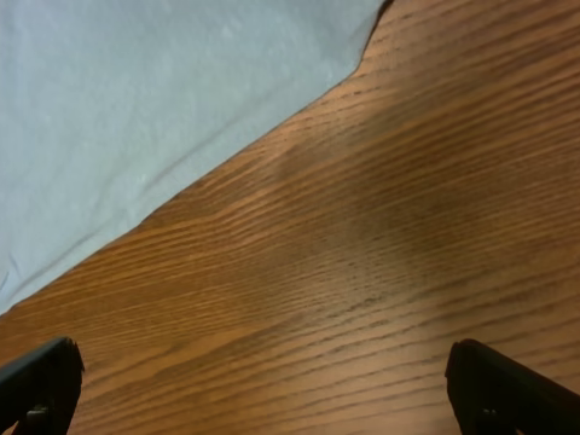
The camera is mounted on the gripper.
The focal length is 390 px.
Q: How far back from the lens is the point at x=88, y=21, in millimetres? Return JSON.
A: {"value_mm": 197}
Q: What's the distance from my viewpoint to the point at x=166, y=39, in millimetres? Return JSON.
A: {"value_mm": 193}
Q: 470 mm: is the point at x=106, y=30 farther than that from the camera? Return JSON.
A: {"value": false}
